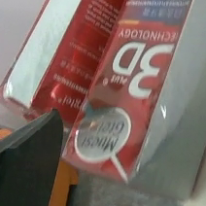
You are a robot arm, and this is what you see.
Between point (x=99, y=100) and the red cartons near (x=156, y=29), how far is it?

4.5 centimeters

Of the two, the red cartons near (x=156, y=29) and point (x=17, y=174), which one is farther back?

the red cartons near (x=156, y=29)

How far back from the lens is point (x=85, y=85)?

21.6 centimeters

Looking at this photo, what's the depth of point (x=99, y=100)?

19.2 centimeters

